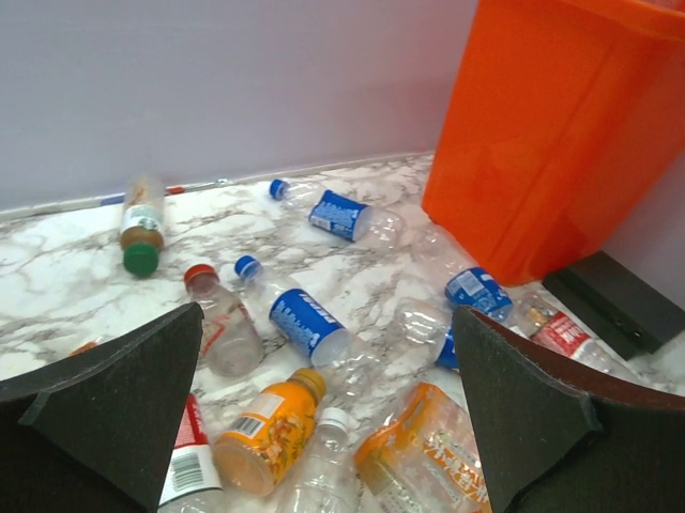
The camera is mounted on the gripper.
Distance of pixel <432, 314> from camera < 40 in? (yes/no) Yes.
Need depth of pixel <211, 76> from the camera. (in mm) 605 mm.
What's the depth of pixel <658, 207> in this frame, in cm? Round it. 66 cm.
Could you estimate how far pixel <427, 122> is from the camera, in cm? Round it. 89 cm.
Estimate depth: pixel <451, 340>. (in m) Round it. 0.47 m.
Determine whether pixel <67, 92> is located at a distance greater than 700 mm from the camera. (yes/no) No.
